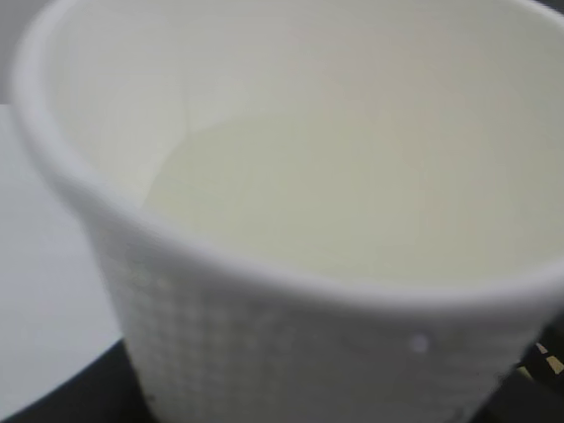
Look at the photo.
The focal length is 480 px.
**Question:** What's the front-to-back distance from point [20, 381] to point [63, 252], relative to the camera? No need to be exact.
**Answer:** About 10 cm further away.

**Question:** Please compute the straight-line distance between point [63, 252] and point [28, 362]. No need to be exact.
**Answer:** Somewhere around 11 cm.

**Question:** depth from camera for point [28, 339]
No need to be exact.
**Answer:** Its depth is about 34 cm.

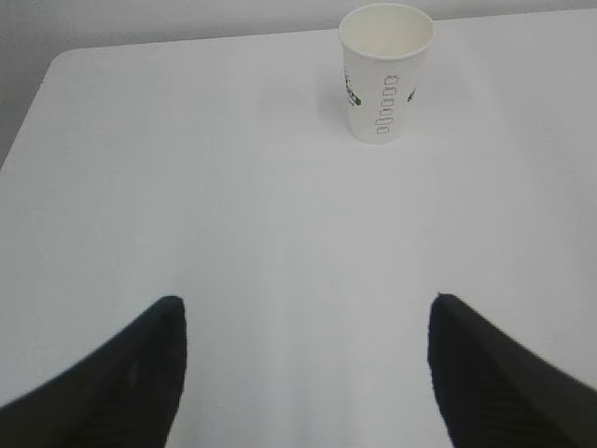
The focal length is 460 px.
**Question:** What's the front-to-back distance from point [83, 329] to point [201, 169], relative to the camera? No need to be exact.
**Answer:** About 10 cm further away.

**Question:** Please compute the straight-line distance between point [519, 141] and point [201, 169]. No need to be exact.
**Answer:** Somewhere around 33 cm.

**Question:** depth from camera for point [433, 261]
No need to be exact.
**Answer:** Its depth is about 40 cm.

